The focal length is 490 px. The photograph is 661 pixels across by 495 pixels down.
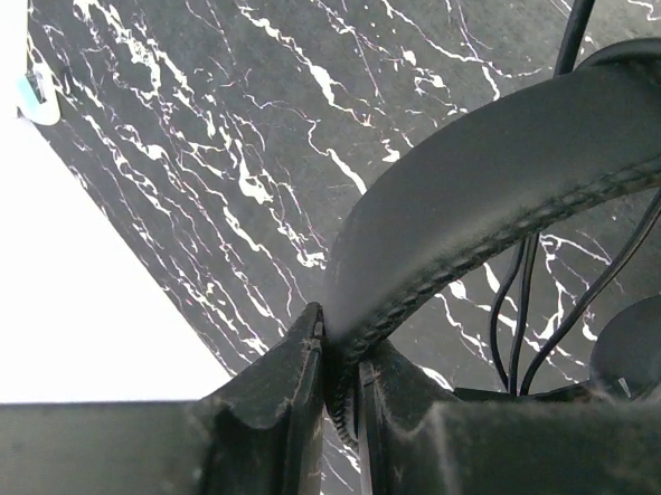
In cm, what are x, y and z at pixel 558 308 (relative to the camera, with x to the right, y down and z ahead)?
(13.6, 3.7, 28.2)

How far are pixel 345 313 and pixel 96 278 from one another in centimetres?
59.3

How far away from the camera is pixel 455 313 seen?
333 millimetres

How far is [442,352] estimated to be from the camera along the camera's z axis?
1.164ft

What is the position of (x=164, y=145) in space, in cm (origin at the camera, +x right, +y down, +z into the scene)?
(-16.1, -9.9, 47.8)

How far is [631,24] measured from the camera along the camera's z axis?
0.208 metres

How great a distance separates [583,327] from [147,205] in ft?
1.492

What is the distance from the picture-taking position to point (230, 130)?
40.8 cm

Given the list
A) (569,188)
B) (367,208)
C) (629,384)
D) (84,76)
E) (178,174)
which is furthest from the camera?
(84,76)

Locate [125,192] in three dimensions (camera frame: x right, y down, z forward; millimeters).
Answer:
(-236, -63, 567)

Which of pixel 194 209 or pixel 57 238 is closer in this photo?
pixel 194 209

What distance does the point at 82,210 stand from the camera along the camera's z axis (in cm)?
64.7

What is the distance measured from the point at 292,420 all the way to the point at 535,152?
5.7 centimetres

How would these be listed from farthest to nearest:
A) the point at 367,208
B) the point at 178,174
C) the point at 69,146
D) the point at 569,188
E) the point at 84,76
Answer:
the point at 69,146, the point at 84,76, the point at 178,174, the point at 367,208, the point at 569,188

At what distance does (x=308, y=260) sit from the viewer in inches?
16.17

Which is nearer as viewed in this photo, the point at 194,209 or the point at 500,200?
the point at 500,200

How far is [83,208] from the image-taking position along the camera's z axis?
64.8cm

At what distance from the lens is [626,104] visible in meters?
0.078

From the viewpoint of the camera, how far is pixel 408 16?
271mm

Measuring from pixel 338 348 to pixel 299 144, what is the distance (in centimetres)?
28.1

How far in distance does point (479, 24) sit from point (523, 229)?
211 millimetres

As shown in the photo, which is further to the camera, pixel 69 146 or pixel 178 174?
pixel 69 146

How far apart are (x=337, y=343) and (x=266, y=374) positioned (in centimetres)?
1.9
